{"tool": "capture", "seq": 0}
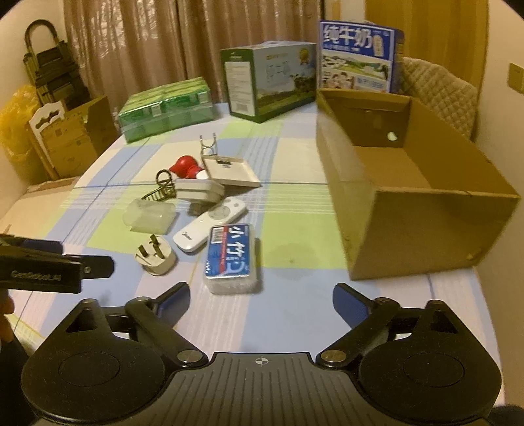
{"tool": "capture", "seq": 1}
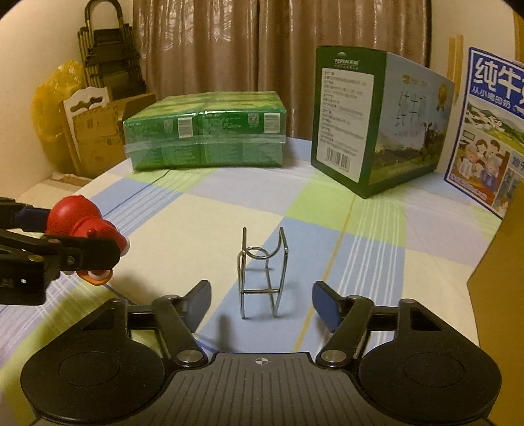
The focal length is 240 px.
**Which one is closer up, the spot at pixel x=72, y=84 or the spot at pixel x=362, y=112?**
the spot at pixel x=362, y=112

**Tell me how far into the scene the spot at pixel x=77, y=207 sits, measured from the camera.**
12.9 centimeters

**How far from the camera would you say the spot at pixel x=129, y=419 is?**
3.2 centimeters

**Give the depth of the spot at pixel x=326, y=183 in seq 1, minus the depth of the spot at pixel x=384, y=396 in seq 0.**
31.1 centimeters

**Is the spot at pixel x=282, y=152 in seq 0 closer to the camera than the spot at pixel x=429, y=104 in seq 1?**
nope

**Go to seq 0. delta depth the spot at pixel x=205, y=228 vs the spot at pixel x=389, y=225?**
12.4 centimeters

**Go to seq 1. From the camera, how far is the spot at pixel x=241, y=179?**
35.5 centimeters

